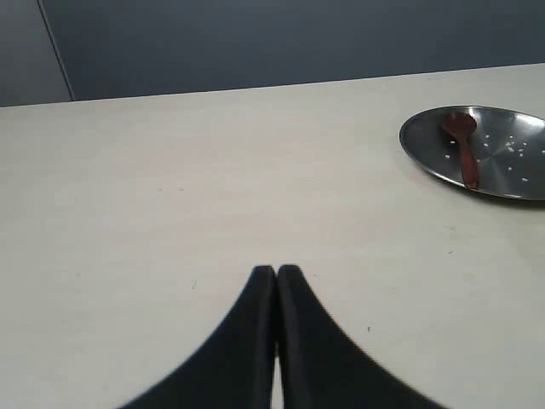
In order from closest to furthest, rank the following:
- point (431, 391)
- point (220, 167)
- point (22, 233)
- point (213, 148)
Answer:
1. point (431, 391)
2. point (22, 233)
3. point (220, 167)
4. point (213, 148)

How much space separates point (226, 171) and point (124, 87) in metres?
0.51

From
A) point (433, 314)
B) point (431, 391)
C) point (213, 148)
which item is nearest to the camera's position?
point (431, 391)

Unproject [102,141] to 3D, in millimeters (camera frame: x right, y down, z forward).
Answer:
(-217, -56, 544)

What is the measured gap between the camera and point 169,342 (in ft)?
0.97

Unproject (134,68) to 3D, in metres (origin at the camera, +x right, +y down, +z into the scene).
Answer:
(-0.277, -0.237, 0.854)

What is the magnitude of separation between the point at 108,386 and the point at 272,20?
0.73 meters

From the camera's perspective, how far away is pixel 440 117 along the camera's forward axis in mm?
530

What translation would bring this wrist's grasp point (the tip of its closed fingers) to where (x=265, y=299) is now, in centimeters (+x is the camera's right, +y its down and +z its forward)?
(-0.3, -0.6, -2.5)

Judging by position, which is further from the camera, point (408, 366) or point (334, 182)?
point (334, 182)

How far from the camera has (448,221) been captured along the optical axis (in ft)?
1.27

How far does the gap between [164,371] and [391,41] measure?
2.634ft

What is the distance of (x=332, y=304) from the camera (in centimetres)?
31.6

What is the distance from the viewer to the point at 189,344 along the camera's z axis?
11.54 inches

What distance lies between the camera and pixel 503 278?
33.0 cm

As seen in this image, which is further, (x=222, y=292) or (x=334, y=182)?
(x=334, y=182)

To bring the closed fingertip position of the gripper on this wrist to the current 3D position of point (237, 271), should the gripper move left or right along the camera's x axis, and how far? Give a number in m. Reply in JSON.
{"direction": "left", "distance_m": 0.030}

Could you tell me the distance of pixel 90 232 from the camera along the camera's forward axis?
0.40m

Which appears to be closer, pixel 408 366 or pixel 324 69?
pixel 408 366

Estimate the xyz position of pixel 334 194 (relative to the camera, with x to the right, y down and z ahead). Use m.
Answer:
(0.065, 0.009, 0.429)

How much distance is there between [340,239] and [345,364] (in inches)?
12.14

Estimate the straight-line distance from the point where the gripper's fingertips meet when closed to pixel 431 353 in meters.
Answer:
0.21

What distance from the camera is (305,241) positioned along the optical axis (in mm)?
374

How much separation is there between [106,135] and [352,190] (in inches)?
13.18

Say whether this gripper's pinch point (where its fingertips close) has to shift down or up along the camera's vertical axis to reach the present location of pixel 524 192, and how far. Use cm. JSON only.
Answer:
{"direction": "up", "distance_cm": 2.6}

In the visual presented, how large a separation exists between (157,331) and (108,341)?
0.03 meters

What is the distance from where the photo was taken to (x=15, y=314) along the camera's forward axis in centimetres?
32.2
